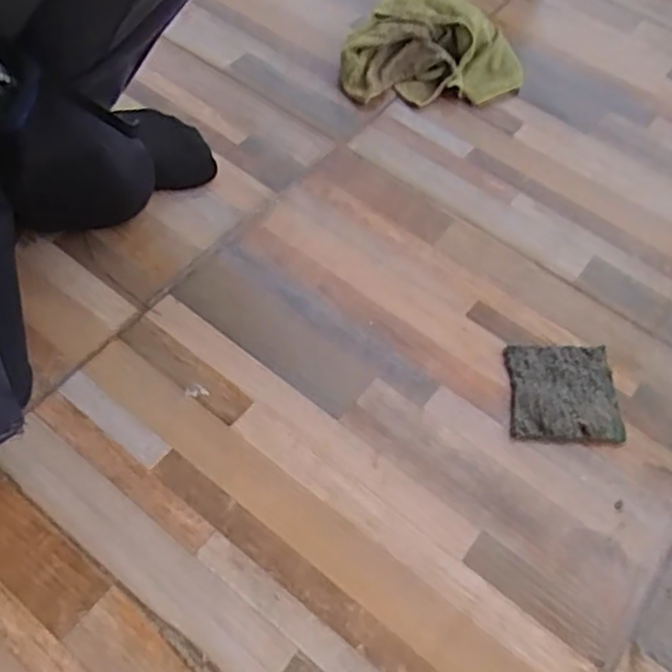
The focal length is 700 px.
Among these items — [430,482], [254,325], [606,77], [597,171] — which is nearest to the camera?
[430,482]

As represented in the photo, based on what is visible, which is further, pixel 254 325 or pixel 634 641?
pixel 254 325

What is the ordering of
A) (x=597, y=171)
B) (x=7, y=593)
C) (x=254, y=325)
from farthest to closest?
(x=597, y=171), (x=254, y=325), (x=7, y=593)

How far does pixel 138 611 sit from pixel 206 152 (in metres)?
0.383

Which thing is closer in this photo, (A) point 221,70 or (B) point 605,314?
(B) point 605,314

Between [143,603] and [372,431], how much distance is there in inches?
7.31

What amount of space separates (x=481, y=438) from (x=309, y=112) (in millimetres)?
362

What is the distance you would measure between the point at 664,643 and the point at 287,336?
32.2 cm

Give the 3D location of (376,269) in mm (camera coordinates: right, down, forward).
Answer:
(34, -55, 578)

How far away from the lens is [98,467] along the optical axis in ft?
1.543

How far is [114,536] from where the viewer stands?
1.468ft

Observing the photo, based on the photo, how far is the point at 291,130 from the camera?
0.656 meters

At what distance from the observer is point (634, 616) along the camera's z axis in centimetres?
44.8

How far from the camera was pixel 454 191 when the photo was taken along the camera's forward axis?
0.632m

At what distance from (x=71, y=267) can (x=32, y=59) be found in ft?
0.608

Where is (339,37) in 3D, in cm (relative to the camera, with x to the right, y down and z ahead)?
(0.3, -32.2, 74.6)

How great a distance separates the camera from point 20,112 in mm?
397

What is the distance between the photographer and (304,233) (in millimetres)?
592

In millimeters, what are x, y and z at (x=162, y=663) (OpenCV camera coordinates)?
(-102, 192, 411)

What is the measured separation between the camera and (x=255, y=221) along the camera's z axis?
1.940 ft

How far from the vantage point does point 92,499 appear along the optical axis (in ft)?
1.505

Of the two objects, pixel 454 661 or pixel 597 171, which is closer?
pixel 454 661

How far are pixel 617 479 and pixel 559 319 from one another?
0.443 feet
